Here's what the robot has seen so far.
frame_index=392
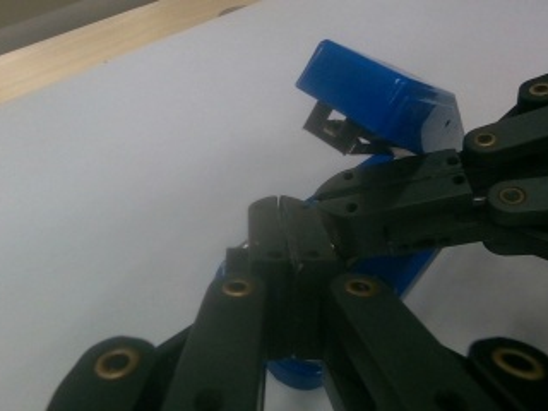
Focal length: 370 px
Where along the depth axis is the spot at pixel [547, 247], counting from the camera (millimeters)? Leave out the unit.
93
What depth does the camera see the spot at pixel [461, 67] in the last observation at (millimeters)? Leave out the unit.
270
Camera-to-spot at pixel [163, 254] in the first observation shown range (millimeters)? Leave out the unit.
158
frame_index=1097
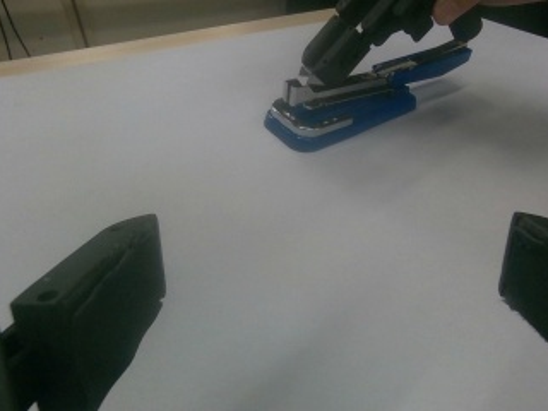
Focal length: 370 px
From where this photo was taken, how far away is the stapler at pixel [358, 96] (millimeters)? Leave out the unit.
291
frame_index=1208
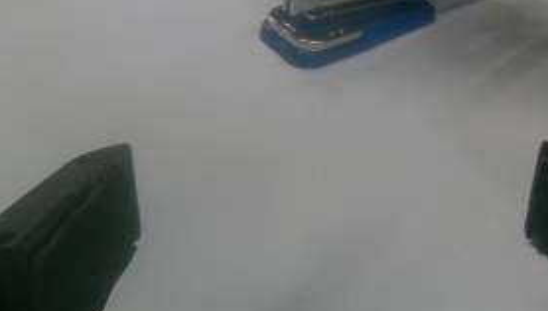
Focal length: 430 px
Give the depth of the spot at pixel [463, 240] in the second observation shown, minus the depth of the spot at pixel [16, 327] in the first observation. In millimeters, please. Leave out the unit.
79
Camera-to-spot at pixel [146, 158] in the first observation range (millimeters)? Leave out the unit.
193
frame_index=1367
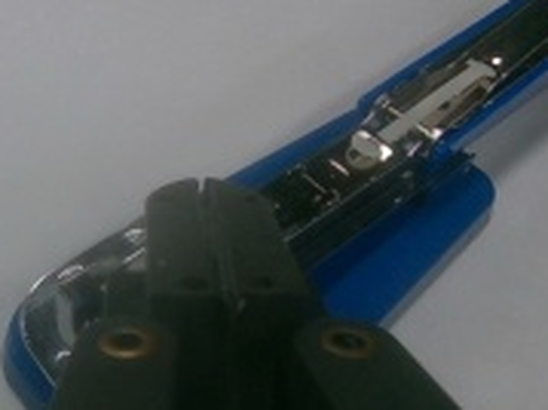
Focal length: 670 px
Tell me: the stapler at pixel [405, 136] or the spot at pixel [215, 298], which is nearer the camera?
spot at pixel [215, 298]
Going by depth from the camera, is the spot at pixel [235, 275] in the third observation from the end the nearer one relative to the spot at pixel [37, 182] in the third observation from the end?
Yes.
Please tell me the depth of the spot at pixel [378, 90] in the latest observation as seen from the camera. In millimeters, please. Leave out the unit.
180
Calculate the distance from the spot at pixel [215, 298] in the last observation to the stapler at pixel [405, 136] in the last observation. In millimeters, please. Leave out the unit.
107
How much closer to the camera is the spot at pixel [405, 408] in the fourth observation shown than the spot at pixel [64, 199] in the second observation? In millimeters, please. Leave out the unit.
162
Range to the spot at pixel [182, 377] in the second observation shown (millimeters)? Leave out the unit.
152
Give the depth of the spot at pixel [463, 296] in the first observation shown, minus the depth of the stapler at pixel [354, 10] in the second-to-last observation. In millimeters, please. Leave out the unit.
-120
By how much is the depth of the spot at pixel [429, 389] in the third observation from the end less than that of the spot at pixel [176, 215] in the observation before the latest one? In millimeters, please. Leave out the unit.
36
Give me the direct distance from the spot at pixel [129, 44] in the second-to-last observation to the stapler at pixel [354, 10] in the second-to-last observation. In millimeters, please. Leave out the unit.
149
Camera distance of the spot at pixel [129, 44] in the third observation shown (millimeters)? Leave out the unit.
277
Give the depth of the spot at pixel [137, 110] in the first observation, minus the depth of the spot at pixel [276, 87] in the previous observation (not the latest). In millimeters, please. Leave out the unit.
-36
